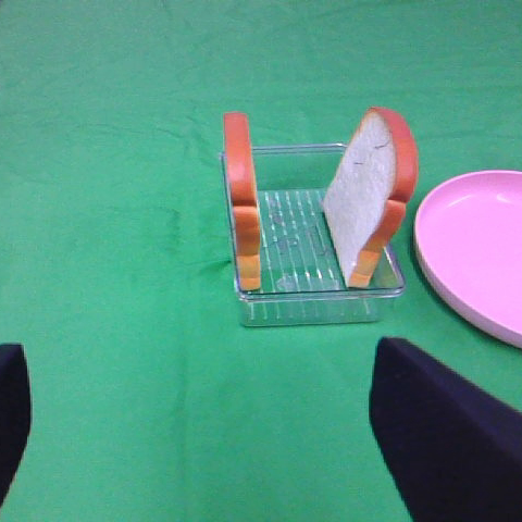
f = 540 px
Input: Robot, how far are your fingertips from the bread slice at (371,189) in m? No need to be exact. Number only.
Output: 0.35
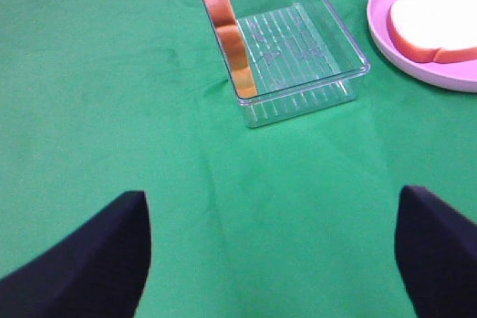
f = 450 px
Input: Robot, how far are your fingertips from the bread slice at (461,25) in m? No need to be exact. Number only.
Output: 0.45
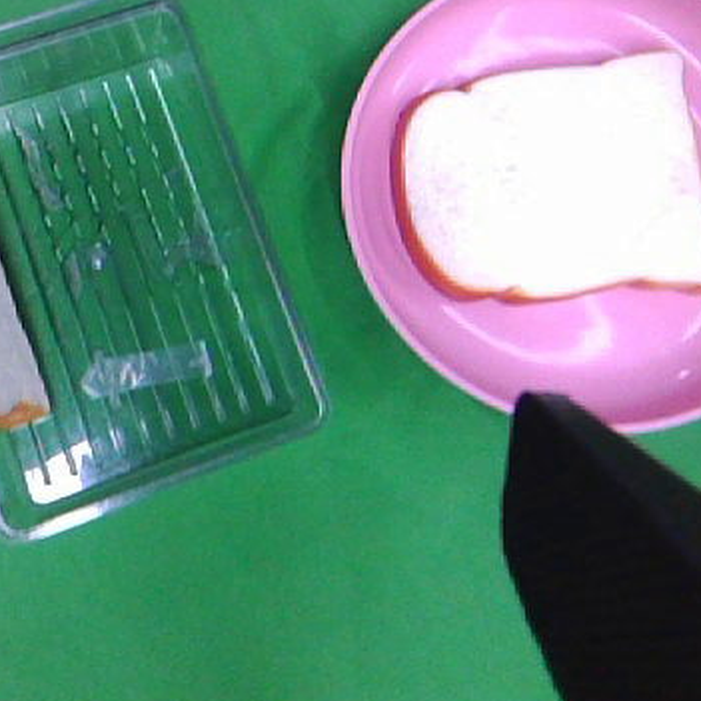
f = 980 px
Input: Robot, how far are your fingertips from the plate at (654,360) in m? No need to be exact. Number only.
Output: 0.36
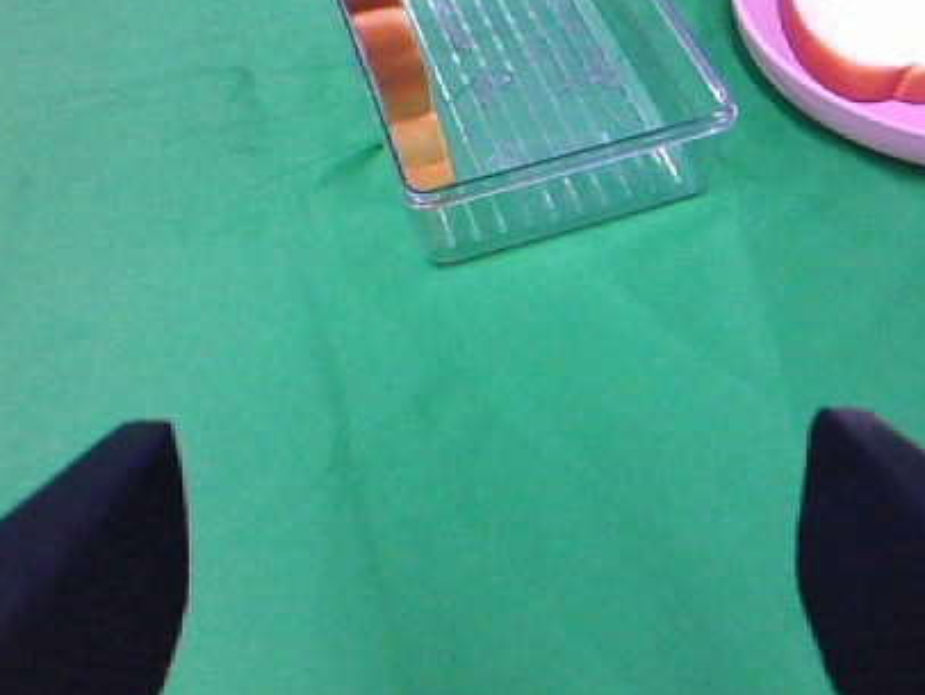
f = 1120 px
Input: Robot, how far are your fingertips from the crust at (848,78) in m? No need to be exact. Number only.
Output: 0.40
